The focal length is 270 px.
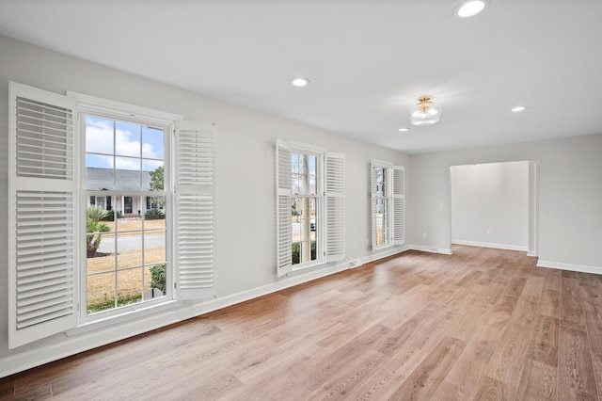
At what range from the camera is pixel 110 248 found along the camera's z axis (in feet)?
8.21

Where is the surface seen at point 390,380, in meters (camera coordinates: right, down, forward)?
(0.65, 1.30, 1.93)

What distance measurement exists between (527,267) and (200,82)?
6.42 metres

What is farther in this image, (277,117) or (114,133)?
(277,117)

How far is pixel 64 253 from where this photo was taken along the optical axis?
84.0 inches

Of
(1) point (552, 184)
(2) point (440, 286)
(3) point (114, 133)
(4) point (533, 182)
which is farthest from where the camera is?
(4) point (533, 182)

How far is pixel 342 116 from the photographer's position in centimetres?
382

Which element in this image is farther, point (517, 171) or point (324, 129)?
point (517, 171)

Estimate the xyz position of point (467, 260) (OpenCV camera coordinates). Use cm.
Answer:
(360, 129, 578)

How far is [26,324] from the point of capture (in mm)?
1933

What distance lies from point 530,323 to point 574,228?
342 centimetres

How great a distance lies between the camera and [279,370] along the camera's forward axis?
2043mm

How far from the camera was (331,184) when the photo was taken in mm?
4637

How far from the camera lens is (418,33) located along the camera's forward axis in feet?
6.21

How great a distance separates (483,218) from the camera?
7.46 m

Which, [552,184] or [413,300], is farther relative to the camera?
[552,184]

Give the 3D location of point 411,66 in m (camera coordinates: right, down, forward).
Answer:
(0.97, -1.18, 2.37)

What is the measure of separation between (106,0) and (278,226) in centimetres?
275

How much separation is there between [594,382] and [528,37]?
2.51m

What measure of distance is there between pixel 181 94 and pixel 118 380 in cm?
263

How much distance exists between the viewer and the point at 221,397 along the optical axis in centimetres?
176

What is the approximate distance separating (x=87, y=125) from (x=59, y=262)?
3.90 feet

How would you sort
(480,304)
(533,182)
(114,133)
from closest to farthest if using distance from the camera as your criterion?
(114,133)
(480,304)
(533,182)
